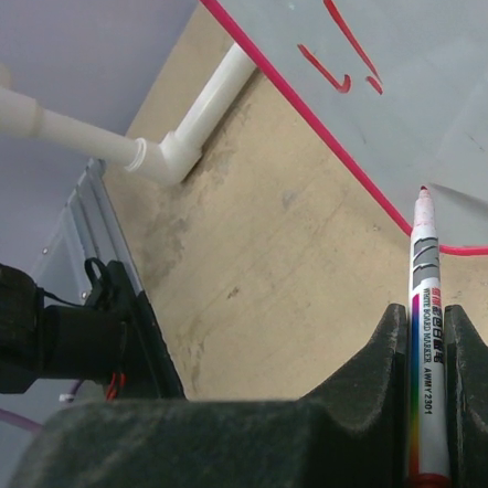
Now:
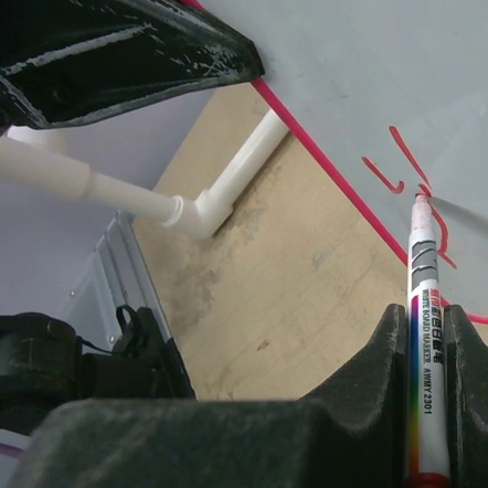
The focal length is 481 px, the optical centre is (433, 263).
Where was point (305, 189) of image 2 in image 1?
[274, 126]
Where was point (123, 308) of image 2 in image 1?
[91, 261]
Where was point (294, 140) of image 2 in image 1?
[262, 76]
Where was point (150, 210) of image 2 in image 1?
[110, 153]
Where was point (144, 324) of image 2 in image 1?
[113, 277]
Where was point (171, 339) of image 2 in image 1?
[143, 292]
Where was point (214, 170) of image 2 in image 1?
[183, 114]
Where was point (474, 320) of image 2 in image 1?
[448, 251]
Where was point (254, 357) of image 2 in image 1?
[225, 305]
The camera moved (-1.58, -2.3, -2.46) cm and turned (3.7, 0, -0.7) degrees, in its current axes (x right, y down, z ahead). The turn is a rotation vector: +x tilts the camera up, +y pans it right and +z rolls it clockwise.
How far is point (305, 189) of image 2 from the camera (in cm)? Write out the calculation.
In image 1: (274, 126)
Lens distortion: small
Corrected for the turn = (274, 126) rotated by (-3.7, 0, 0.7) degrees = (278, 157)
Disparity in y = 157 - 189 = -32 px
Pixels from centre = 157 - 263 = -106 px
Depth = (focal length · move down - pixels from centre · move ahead) / disparity = (481 · (-2.3) - (-106) · (-2.46)) / (-32) = (-1106.3 - 260.76) / (-32) = -1367.06 / (-32) = 42.7 cm
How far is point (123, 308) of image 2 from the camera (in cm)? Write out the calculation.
In image 1: (91, 261)
Lens distortion: too large to triangulate
Depth ≈ 50.6 cm
